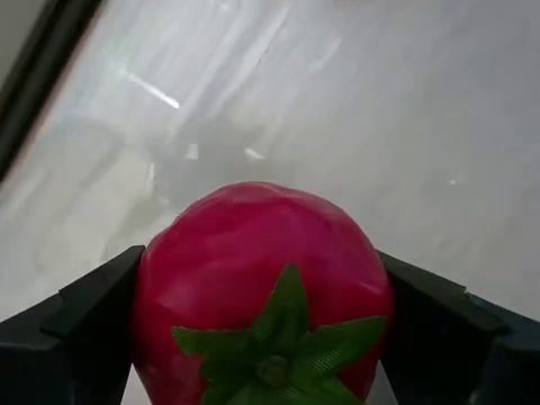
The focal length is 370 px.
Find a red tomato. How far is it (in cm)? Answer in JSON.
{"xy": [262, 286], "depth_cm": 6.9}
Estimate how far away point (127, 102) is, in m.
0.236
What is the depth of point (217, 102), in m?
0.237
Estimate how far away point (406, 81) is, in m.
0.234
